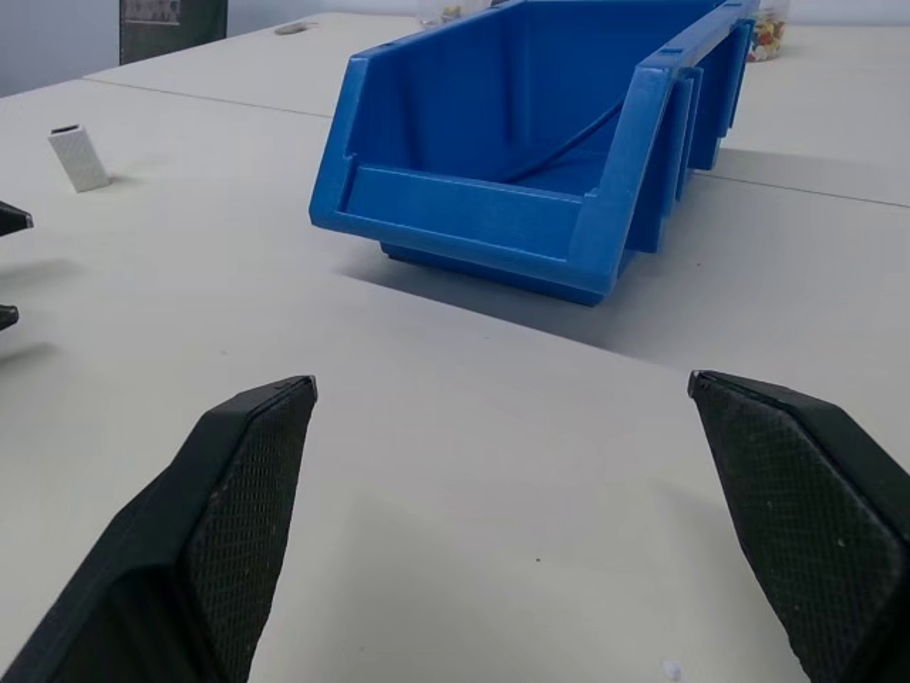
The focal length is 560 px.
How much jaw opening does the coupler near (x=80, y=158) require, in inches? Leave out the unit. 0.8
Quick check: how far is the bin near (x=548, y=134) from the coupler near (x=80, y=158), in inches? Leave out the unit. 10.9
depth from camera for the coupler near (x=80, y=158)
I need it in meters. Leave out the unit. 0.331
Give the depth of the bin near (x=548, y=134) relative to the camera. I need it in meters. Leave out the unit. 0.307
